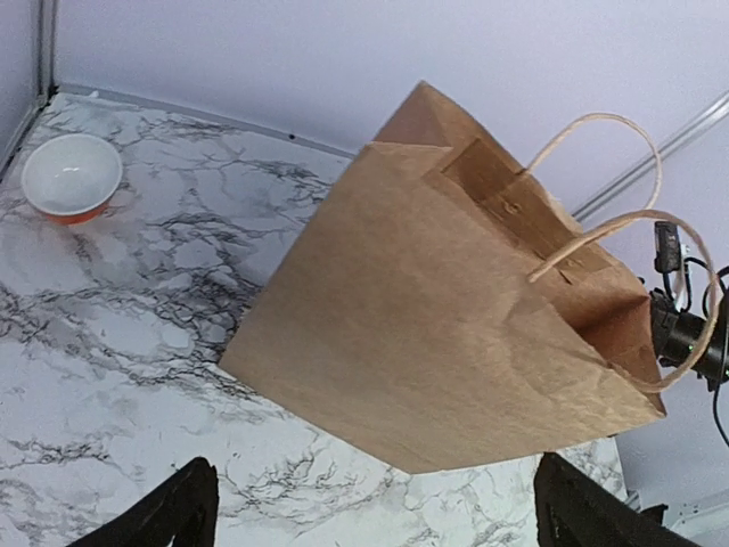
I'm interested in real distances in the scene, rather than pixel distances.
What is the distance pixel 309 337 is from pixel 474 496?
1.191 feet

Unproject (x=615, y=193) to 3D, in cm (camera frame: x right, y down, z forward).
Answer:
(63.2, -22.7, 84.3)

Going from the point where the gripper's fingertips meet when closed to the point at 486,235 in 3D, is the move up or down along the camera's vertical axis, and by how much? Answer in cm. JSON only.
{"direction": "up", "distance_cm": 7.3}

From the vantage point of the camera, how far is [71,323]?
0.30 m

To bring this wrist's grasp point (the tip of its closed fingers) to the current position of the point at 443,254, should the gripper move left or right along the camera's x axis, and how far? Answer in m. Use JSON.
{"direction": "right", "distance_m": 0.032}

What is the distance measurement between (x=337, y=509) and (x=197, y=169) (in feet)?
1.49

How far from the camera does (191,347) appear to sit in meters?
0.37

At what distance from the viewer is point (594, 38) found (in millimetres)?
487

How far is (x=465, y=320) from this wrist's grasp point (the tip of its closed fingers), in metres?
0.12

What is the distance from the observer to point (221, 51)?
46.3cm

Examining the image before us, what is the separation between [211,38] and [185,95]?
11.1 centimetres

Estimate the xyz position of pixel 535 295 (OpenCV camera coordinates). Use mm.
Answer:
(77, 7, 169)

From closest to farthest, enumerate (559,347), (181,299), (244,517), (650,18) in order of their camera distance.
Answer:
(559,347) → (244,517) → (181,299) → (650,18)

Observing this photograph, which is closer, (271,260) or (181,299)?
(181,299)

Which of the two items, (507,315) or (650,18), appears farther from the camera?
(650,18)

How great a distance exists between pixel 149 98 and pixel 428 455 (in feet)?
2.07

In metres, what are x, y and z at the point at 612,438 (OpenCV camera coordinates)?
(0.538, 0.351, 0.696)

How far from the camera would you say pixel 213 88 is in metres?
0.52

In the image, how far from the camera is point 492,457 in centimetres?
30.4

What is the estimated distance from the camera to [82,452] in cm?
25.7

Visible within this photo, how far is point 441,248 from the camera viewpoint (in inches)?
6.81

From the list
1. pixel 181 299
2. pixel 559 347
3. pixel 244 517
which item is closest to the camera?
pixel 559 347

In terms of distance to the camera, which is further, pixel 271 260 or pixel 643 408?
pixel 271 260

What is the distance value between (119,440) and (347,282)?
27.4cm

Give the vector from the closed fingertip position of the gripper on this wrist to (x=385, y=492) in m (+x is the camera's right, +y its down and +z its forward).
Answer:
(0.015, 0.189, 0.303)

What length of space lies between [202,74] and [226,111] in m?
0.08

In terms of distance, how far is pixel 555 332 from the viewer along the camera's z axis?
177mm
